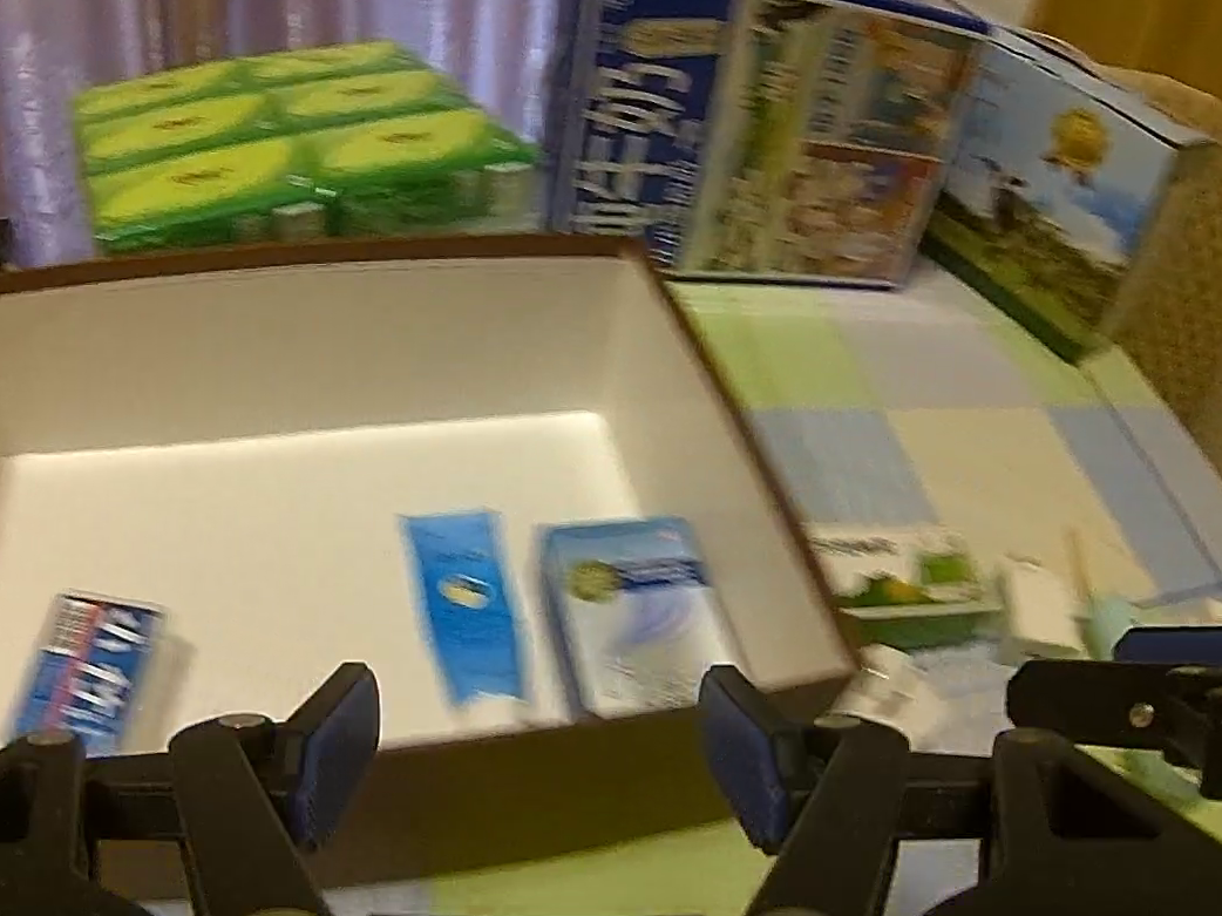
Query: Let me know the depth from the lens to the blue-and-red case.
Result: 306 millimeters.
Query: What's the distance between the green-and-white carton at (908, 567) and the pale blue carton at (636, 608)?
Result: It comes to 147 millimeters.
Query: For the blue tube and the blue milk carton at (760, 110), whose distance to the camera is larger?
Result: The blue milk carton is the farther one.
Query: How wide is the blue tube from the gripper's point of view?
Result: Roughly 40 millimeters.
